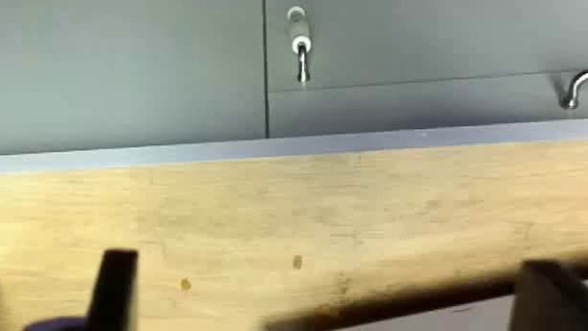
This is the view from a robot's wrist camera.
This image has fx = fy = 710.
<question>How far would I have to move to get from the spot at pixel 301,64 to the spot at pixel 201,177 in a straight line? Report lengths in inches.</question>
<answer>Approximately 8.4 in.</answer>
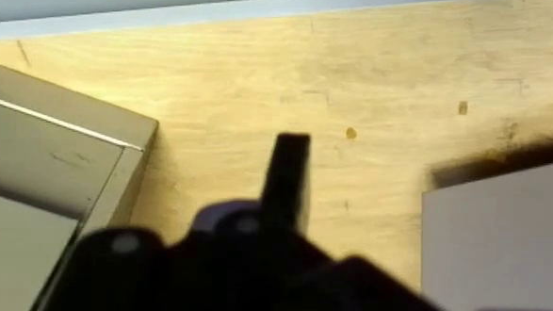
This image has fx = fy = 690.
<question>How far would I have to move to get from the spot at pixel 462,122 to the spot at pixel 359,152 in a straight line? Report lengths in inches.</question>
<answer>Approximately 3.7 in.</answer>
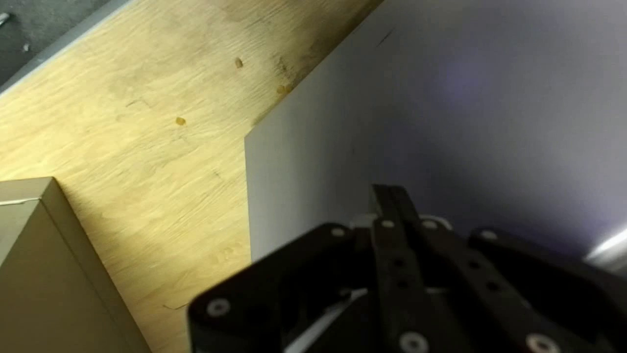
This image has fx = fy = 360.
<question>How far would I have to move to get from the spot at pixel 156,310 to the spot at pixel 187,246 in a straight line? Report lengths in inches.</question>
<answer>Approximately 6.7 in.</answer>
